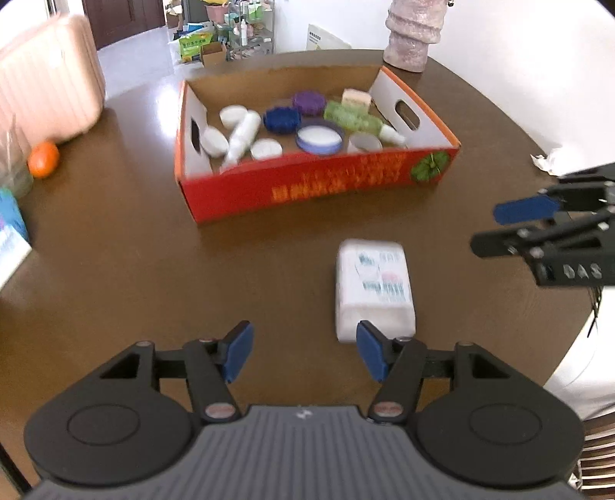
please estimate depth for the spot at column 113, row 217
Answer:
The distance from the camera to the spot at column 113, row 217 is 0.296 metres.
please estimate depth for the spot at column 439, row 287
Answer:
The distance from the camera to the spot at column 439, row 287 is 0.283 metres.
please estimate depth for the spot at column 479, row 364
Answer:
The distance from the camera to the spot at column 479, row 364 is 0.077 metres.
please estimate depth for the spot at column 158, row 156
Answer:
The distance from the camera to the spot at column 158, row 156 is 0.351 metres.
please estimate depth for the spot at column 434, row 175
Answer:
The distance from the camera to the spot at column 434, row 175 is 0.342 metres.
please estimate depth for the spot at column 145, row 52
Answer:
The distance from the camera to the spot at column 145, row 52 is 2.336 metres.
